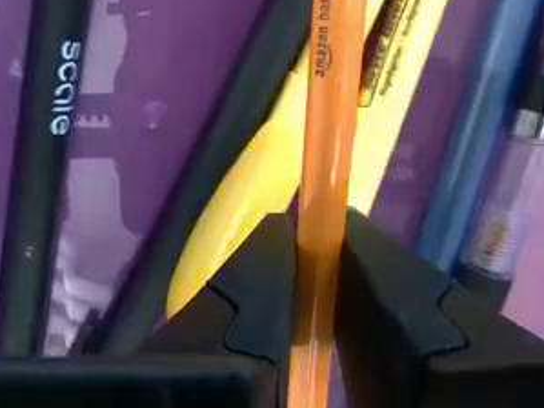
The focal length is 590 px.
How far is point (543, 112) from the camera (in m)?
0.116
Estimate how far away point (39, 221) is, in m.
0.121
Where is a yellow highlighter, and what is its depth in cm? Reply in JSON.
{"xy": [259, 184], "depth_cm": 11.7}
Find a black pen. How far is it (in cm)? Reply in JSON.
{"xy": [33, 195], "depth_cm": 11.9}
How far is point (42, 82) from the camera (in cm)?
11.4
